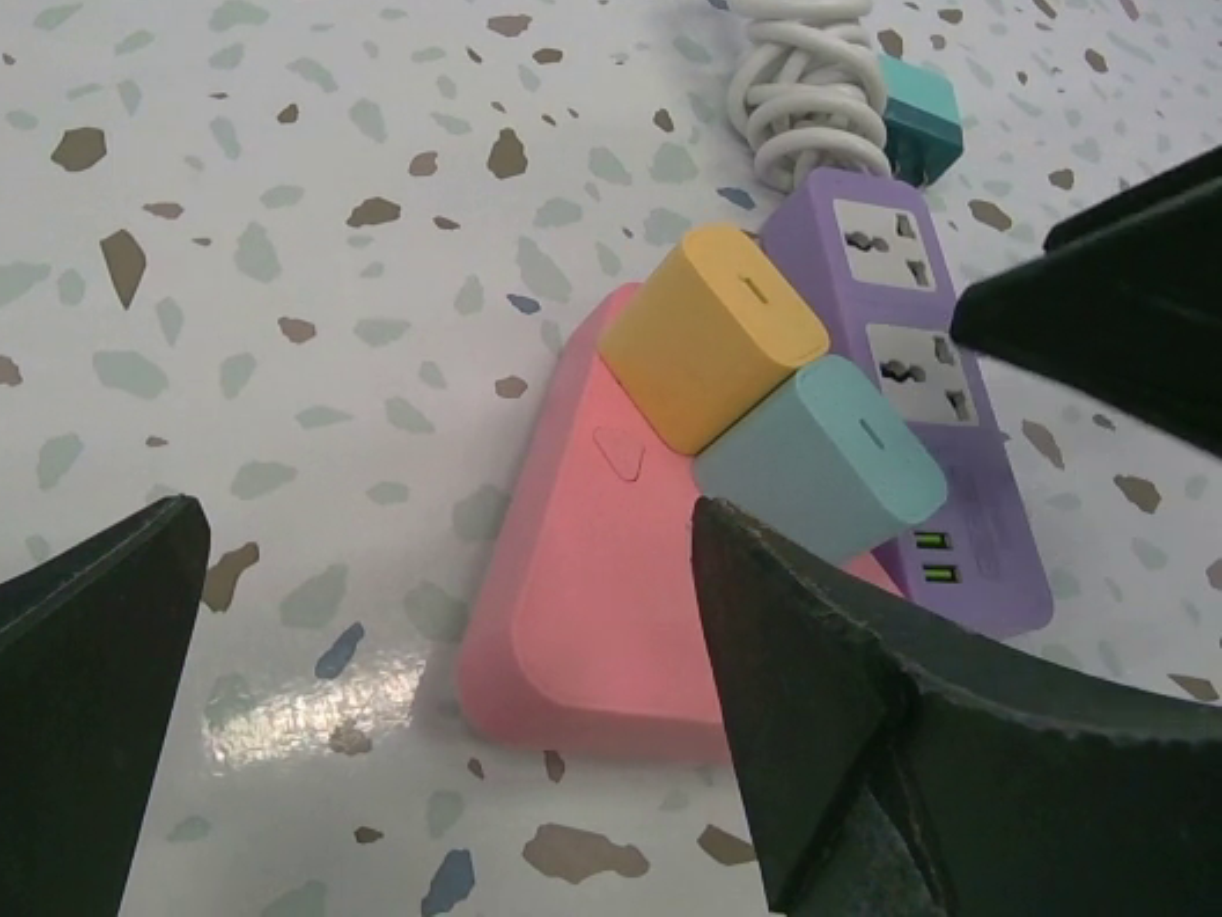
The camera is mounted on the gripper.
Would pulling the pink power strip toward the teal adapter at <822, 459> mean dragging it to the right in the image?
(A) yes (B) no
(A) yes
If the pink power strip were packed so it is in the same image column as the teal adapter at <822, 459>, would that mean pushing it right?
(A) yes (B) no
(A) yes
